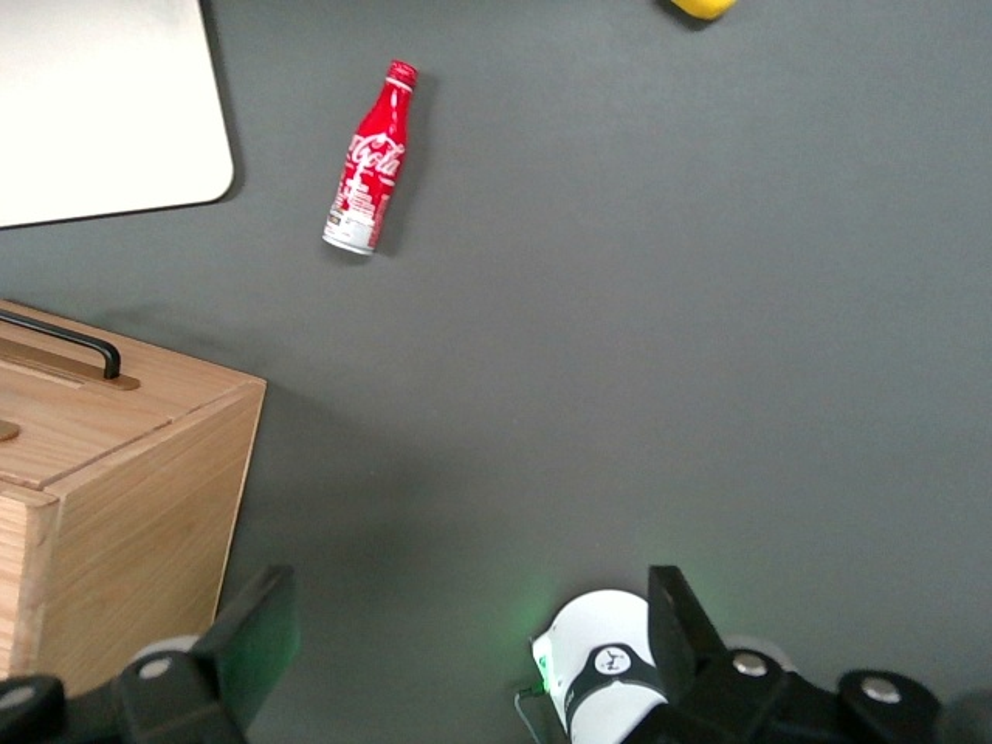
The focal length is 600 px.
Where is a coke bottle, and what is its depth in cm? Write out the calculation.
Location: (377, 151)
Endpoints: (345, 249), (406, 63)
Apparent size = √((406 − 345)² + (249 − 63)²) = 196 px
Actual size ≈ 18.9 cm
Distance = focal length × actual size ÷ apparent size = 600 × 18.9 ÷ 196 = 57.9 cm
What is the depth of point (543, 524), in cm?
72.0
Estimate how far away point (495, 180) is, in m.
0.627
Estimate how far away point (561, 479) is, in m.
0.706
